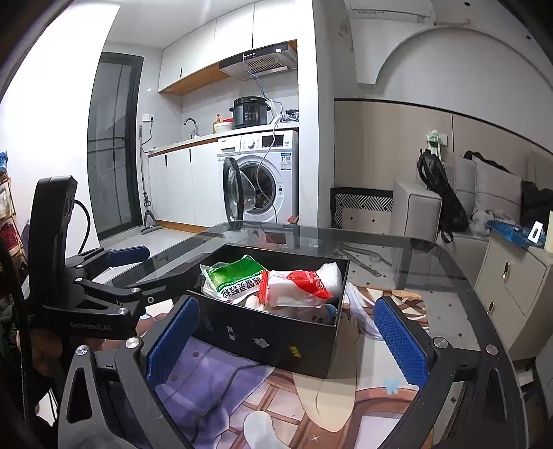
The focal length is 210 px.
(1) Quick one: depth of the box seen at column 277, row 342 in cm?
Solution: It's roughly 16.7 cm from the lens.
(2) Give the depth of point column 194, row 133 relative to the camera. (in cm)
Solution: I'd estimate 211.8 cm.
(3) By what amount is point column 171, row 131 deeper than point column 160, row 307 in cm?
Solution: Point column 171, row 131 is 181.4 cm farther back.
(4) I'd like to know how much farther point column 259, row 94 is than point column 409, row 357 from where the camera is. (in cm)
Solution: Roughly 166.1 cm.
(5) How far is point column 171, row 131 to the box seen at column 277, row 342 in cm?
Solution: My estimate is 276.3 cm.
(6) Checking: how far is point column 428, row 341 from my camera right now in cm?
Solution: About 6.3 cm.
